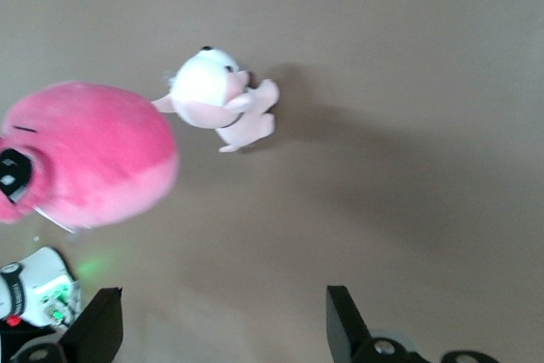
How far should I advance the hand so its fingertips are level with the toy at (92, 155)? 7.2 inches
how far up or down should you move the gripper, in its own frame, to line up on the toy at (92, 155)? 1.4 inches up
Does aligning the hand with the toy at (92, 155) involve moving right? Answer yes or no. no
